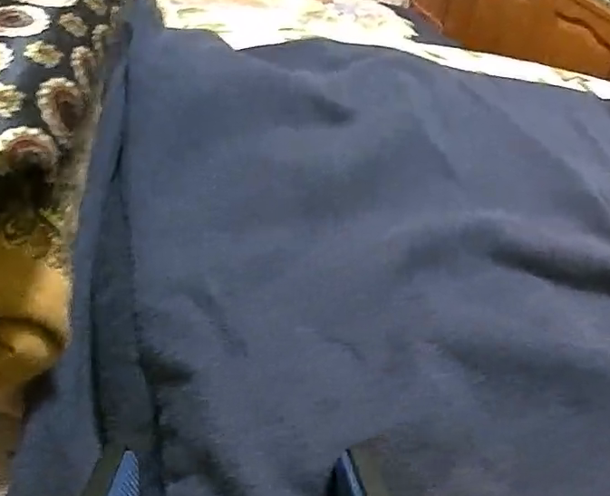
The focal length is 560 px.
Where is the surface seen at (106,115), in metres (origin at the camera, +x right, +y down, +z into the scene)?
(-0.061, -0.043, 0.167)

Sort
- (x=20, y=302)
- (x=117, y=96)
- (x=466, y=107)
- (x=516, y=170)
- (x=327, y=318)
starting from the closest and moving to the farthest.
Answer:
(x=20, y=302), (x=327, y=318), (x=117, y=96), (x=516, y=170), (x=466, y=107)

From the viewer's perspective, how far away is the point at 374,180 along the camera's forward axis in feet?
0.679

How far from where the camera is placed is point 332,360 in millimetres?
145

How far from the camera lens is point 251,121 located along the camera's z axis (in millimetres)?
207

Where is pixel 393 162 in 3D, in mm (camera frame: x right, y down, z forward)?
(35, -34, 219)

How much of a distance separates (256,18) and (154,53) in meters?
1.016

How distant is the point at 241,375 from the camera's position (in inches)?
5.04

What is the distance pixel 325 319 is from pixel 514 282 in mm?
78

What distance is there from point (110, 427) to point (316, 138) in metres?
0.137

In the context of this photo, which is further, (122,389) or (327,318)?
(327,318)

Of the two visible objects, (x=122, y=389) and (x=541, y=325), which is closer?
(x=122, y=389)

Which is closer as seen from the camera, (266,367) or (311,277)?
(266,367)

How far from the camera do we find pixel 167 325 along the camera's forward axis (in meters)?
0.131

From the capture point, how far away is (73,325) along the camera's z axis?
0.124 meters

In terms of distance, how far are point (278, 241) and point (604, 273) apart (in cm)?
13.6

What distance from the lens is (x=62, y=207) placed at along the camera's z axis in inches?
4.70

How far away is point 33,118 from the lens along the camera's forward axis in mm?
91

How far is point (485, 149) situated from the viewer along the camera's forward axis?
25.4cm

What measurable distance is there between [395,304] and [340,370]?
1.32 inches

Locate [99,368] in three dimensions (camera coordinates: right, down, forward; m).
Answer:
(-0.048, 0.028, 0.123)

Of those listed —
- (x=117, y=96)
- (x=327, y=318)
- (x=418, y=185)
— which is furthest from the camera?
(x=418, y=185)

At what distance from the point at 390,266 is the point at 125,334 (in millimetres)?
86
